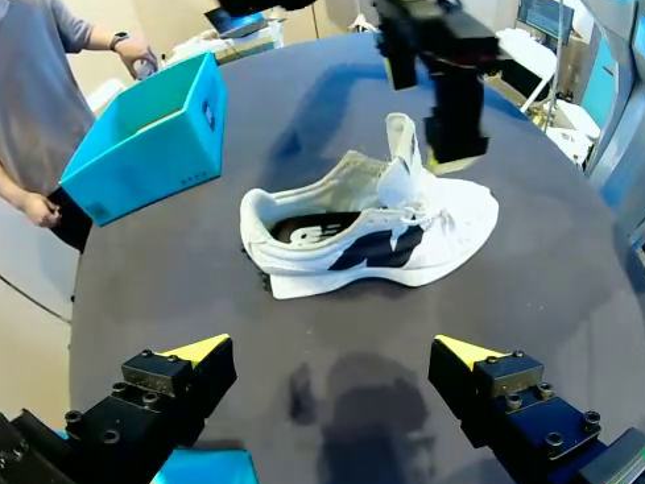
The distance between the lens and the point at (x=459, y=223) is 10.8 inches.
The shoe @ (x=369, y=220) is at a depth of 9.3 inches.
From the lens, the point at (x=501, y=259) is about 11.6 inches away.
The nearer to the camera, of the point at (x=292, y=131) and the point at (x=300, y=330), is the point at (x=300, y=330).
